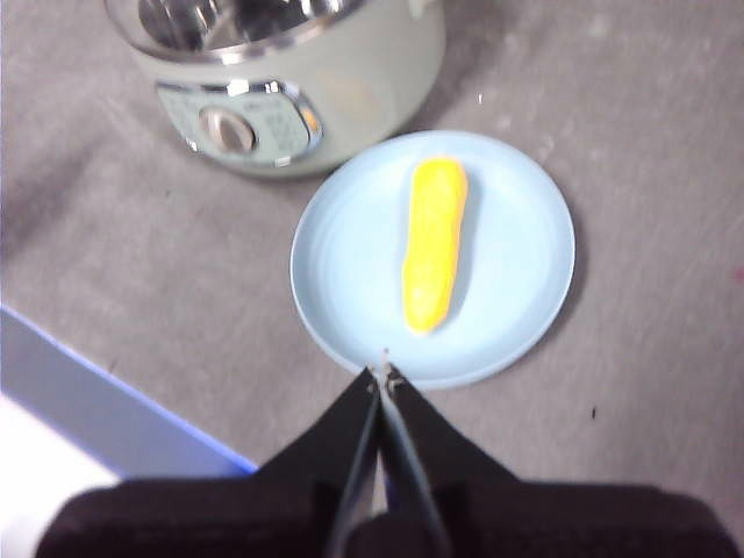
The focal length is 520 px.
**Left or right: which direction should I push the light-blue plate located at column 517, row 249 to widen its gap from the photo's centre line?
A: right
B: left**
A

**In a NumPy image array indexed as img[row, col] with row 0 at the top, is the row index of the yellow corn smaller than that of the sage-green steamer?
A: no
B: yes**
A

